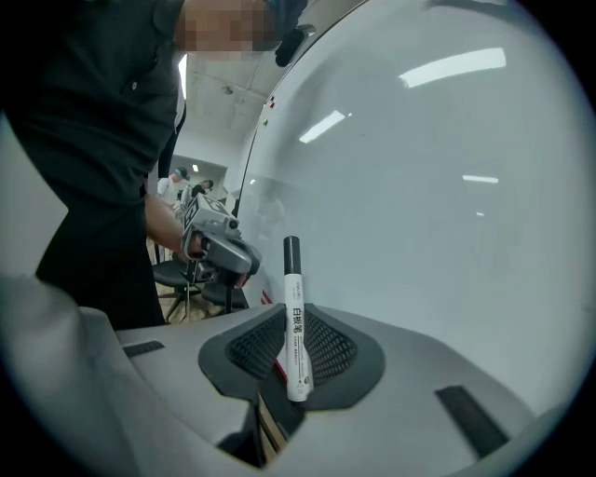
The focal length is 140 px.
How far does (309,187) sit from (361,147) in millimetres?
90

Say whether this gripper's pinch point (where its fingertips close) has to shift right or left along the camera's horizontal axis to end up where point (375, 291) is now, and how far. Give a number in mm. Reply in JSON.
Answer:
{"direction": "right", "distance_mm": 68}

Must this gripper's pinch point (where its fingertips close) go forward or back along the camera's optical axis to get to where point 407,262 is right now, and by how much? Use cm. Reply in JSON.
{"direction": "back", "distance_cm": 2.2}

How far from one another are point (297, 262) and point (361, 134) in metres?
0.151

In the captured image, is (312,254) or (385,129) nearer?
(385,129)

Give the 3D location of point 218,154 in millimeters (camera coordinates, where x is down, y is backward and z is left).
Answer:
(-1920, -2708, 1855)

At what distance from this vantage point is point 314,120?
208mm

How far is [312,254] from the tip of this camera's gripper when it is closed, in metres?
0.078

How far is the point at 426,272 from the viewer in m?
0.072

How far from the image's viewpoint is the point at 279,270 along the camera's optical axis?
0.789 ft

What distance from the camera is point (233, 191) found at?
2.851 m

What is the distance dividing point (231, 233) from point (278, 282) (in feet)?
0.438

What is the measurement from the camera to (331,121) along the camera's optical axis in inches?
6.61

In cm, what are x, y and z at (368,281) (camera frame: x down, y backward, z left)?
(3.7, -10.8, -5.8)

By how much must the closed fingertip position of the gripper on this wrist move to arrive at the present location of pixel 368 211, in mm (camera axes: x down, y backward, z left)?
(-77, -10, -68)

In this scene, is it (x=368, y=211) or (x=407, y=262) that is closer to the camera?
(x=407, y=262)

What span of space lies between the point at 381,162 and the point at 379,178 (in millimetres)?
16

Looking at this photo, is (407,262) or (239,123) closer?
(407,262)

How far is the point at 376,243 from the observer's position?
0.350ft

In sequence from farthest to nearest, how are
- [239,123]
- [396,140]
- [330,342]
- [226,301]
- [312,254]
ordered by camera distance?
1. [239,123]
2. [226,301]
3. [312,254]
4. [396,140]
5. [330,342]

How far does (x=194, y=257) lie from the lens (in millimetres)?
218

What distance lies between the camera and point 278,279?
23.9cm

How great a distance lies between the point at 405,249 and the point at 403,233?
1.2cm

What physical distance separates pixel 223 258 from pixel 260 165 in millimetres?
405

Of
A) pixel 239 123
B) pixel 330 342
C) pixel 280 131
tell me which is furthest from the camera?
pixel 239 123

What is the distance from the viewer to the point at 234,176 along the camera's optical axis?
3051 mm

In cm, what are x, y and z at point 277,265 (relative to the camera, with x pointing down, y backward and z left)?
(5.0, -25.3, 4.0)
